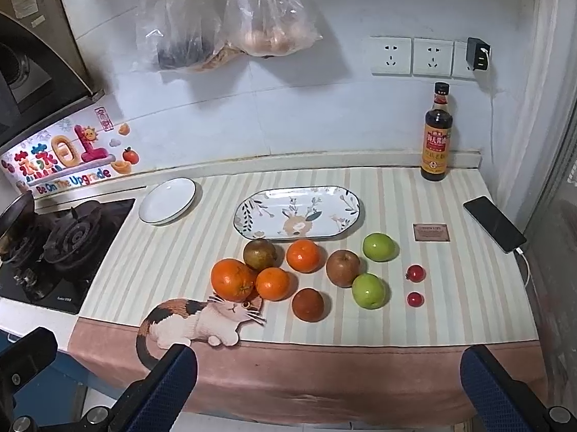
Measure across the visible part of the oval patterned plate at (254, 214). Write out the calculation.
Real size ≈ 28.5 cm
Opposite edges: (234, 217), (362, 210)
Size in pixels = sqrt((362 - 234)^2 + (217 - 210)^2) = 128 px
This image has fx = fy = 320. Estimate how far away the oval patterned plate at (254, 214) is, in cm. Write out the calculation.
Depth = focal length * real size / size in pixels = 320 * 28.5 / 128 = 71.2 cm
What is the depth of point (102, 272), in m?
0.660
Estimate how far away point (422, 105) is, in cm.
65.4
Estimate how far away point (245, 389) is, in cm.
48.4
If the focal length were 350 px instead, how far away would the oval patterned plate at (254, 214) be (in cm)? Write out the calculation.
Depth = focal length * real size / size in pixels = 350 * 28.5 / 128 = 77.9 cm
